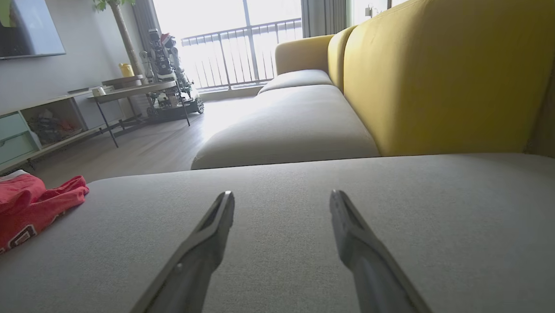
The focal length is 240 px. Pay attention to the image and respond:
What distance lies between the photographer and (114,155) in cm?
188.5

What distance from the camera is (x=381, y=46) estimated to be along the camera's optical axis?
25.13 inches

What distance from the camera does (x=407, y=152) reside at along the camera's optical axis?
572 millimetres

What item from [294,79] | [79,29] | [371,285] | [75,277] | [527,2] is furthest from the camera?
[79,29]

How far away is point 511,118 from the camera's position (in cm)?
47.1

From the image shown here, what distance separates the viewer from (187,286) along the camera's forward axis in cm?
6.4

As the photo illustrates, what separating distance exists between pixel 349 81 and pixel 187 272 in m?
1.212

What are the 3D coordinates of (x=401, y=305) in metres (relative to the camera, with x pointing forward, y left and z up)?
(0.059, -0.031, -0.037)

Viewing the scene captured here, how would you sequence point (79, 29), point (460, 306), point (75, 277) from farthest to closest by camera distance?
point (79, 29) > point (75, 277) > point (460, 306)

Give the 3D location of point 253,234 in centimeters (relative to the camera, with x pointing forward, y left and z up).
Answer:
(29.3, 2.9, -9.5)

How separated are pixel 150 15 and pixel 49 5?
3.772 ft

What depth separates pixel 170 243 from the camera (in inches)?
11.84

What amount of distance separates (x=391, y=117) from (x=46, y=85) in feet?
9.497

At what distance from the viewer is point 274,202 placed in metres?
0.349

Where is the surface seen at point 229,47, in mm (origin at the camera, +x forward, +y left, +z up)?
(3317, 668, 1512)

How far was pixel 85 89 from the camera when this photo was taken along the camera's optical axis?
2.212 metres

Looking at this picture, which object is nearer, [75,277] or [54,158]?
[75,277]

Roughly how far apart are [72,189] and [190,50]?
3.427 metres

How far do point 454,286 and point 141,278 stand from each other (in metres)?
0.309

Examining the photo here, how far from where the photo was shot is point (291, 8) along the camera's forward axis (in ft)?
9.952

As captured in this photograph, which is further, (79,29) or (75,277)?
(79,29)

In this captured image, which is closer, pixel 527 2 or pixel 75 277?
pixel 75 277

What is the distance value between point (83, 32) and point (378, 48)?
309.3 cm
